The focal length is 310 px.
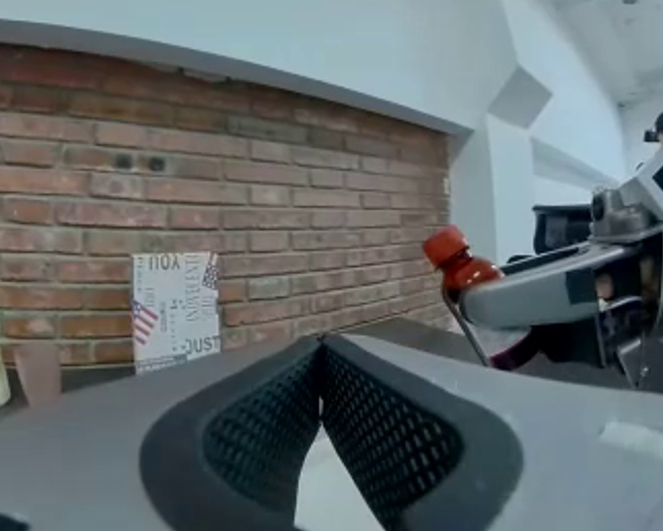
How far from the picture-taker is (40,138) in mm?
469

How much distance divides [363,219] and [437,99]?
0.496m

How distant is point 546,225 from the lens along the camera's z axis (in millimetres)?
749

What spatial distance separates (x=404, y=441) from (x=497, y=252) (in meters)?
1.193

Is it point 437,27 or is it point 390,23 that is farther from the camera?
point 437,27

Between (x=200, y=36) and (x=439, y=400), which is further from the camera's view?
(x=200, y=36)

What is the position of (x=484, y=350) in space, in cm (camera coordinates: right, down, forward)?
(10.0, 6.0, 20.1)

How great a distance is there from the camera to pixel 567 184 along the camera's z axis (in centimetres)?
226.4

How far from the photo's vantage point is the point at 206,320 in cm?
65.3

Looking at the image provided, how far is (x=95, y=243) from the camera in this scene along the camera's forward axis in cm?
57.8

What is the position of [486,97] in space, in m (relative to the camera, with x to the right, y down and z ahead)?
(0.616, -0.619, 1.007)

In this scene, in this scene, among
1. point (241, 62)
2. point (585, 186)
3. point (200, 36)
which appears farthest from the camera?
point (585, 186)

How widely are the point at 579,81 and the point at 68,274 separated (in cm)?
385.2

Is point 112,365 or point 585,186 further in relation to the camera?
point 585,186

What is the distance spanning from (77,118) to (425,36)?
1.109 meters

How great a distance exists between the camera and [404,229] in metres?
1.089

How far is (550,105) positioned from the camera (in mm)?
1593

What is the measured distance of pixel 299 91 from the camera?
2.406 feet

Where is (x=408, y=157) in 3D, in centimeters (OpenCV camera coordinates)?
(28.8, -38.8, 107.4)

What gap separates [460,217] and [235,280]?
90.8cm

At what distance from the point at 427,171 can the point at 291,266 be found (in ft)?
2.186

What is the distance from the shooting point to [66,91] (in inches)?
18.73

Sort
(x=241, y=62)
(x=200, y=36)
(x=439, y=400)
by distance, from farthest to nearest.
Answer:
(x=241, y=62)
(x=200, y=36)
(x=439, y=400)
